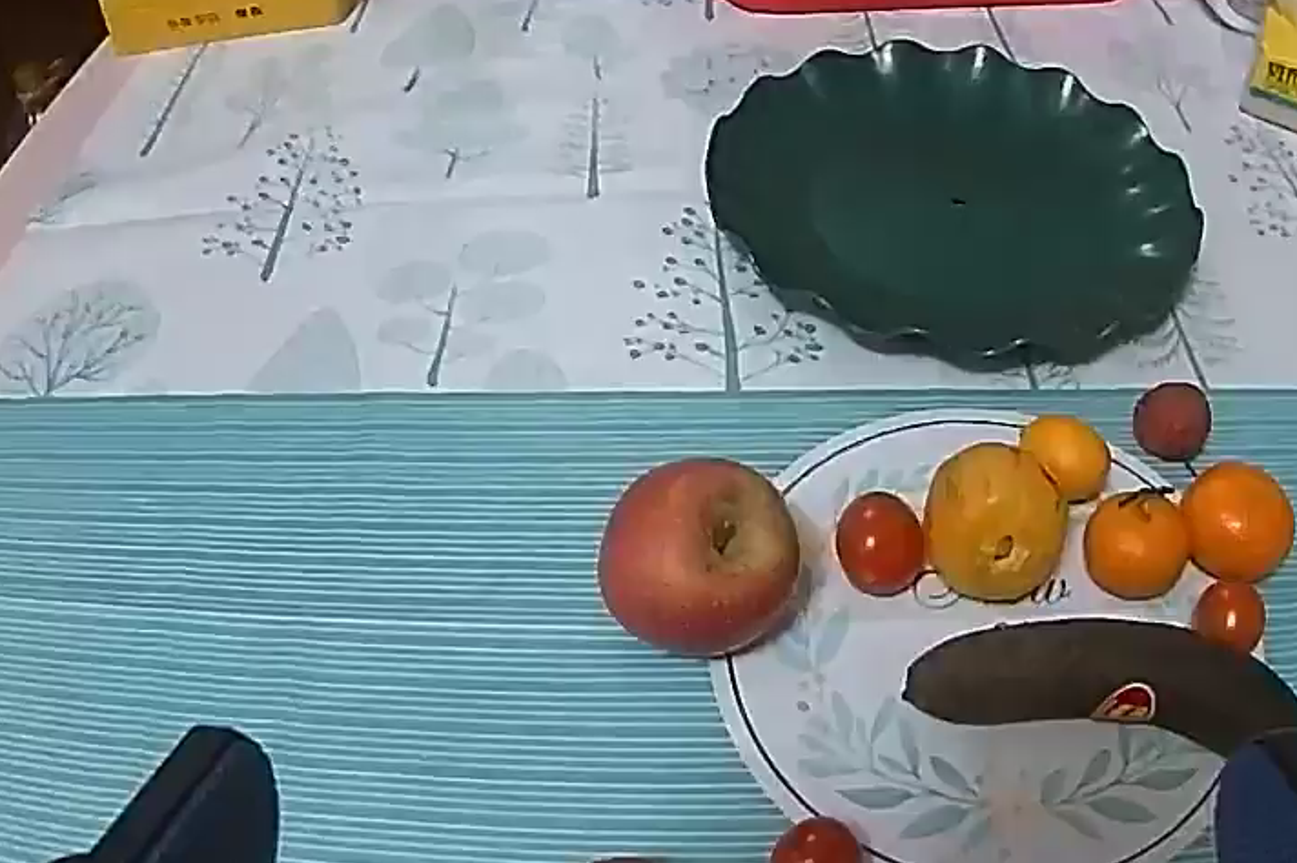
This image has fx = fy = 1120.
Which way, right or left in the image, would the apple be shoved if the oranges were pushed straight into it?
left

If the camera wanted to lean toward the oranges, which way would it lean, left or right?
right

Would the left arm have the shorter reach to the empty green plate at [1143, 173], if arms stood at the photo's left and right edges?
no

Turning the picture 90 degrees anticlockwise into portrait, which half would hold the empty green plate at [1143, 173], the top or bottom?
top

